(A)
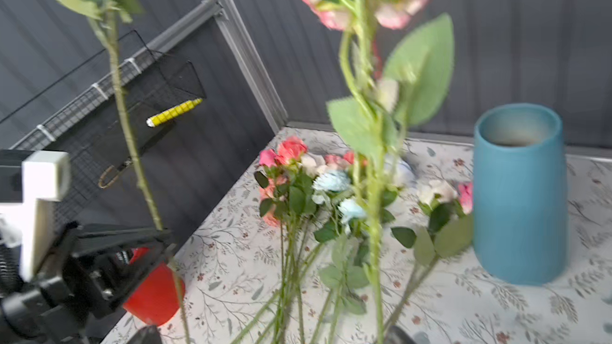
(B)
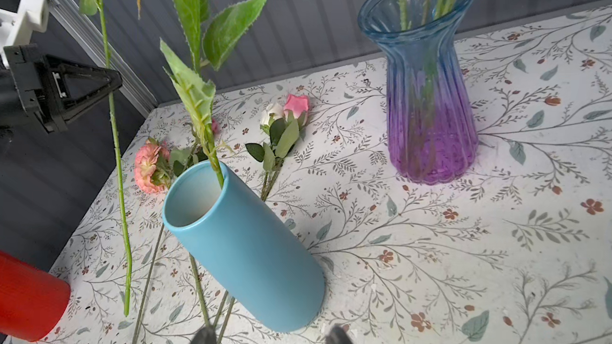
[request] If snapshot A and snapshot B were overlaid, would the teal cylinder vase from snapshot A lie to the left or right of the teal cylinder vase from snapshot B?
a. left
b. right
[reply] b.
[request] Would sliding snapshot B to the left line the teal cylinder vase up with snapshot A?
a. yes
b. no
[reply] b.
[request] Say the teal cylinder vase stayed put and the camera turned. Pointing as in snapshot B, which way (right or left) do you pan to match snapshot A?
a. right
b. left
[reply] b.
